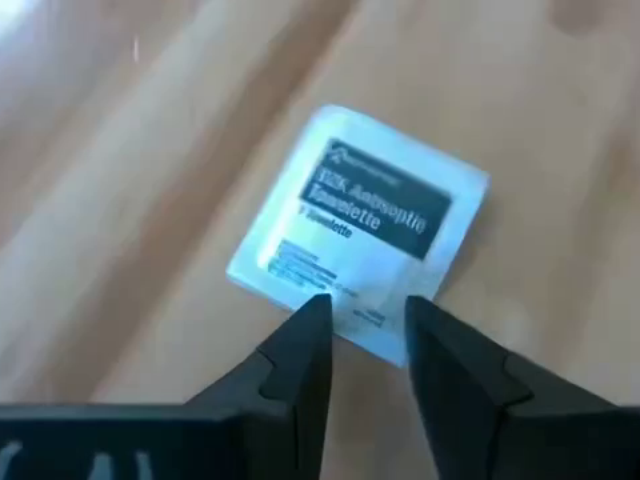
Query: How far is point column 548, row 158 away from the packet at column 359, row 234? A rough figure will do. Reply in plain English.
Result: Roughly 0.06 m in a straight line.
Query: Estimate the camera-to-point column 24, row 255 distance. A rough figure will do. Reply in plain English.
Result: Estimated at 0.11 m.
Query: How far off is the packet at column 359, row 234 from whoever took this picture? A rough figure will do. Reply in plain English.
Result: About 0.11 m.
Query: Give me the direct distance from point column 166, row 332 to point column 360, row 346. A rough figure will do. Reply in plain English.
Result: I'd say 0.05 m.
